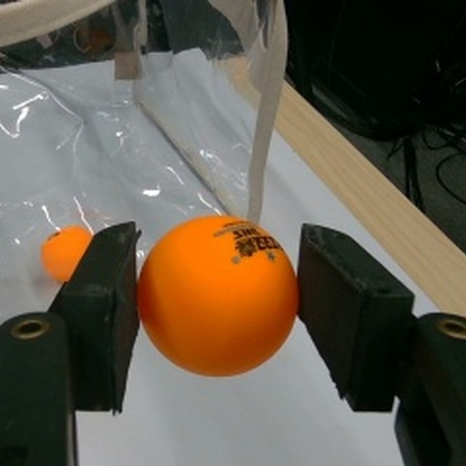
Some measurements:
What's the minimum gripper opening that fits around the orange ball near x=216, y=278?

approximately 3.3 cm

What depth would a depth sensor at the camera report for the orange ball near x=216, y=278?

approximately 7.8 cm

